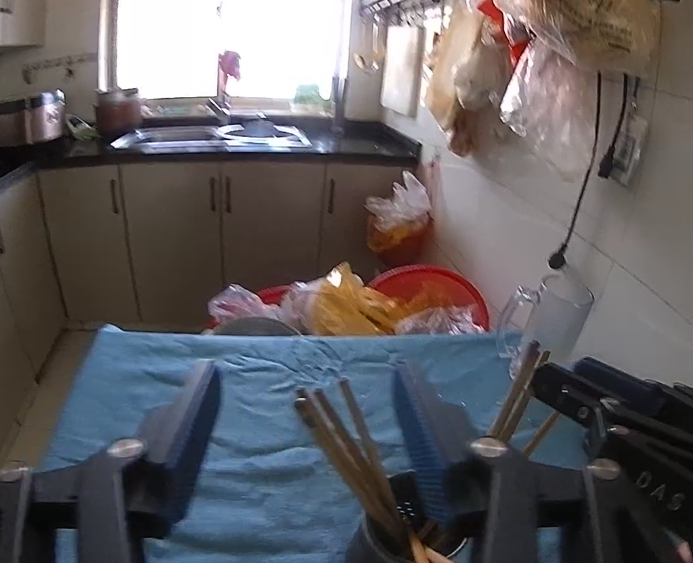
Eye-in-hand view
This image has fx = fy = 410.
**I'd like to know the distance between the spot at 44,560 and the spot at 249,465. Report lengths in centimetres.**
35 centimeters

**Which is nearest the camera out of the spot at 302,37 and the spot at 367,545?**
The spot at 367,545

**Work out how far the spot at 44,560 is from the camera's viewpoint. Report lengths in centimetres.**
5 centimeters

**Give the depth of the spot at 70,303 relative to the camera. Report lengths in centimetres.**
144 centimeters

**How far does the spot at 243,253 lie from the point of view of this shot, in centimetres?**
149 centimeters

**Not the pixel distance, the real one: how far is the spot at 367,545 from the spot at 70,303, in centimetres?**
169 centimeters

**Range to the spot at 36,75, in centimetres?**
135 centimeters

